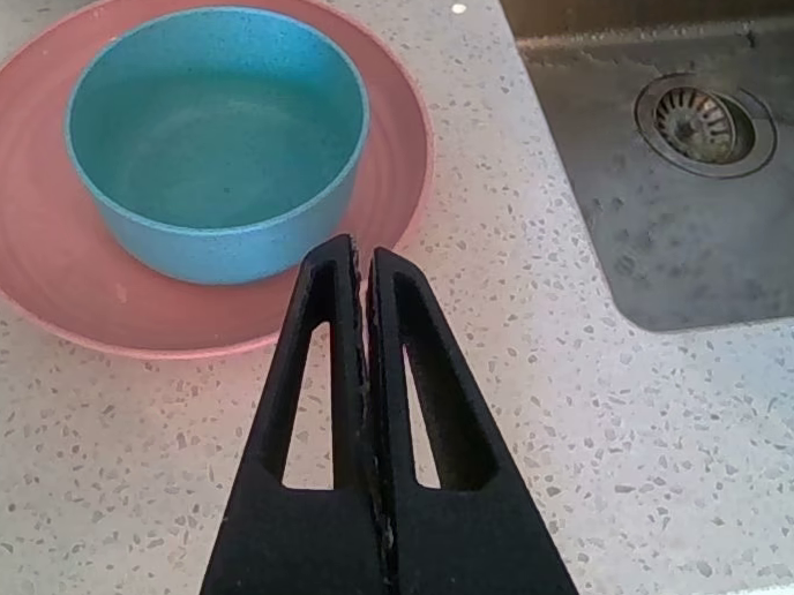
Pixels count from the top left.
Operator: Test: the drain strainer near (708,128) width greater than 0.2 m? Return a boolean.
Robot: False
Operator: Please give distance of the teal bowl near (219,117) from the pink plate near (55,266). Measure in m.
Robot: Somewhere around 0.094 m.
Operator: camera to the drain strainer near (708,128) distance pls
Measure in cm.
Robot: Depth: 61.4 cm.
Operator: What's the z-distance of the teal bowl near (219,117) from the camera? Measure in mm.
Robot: Looks like 316 mm.
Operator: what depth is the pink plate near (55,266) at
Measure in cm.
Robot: 27.9 cm.
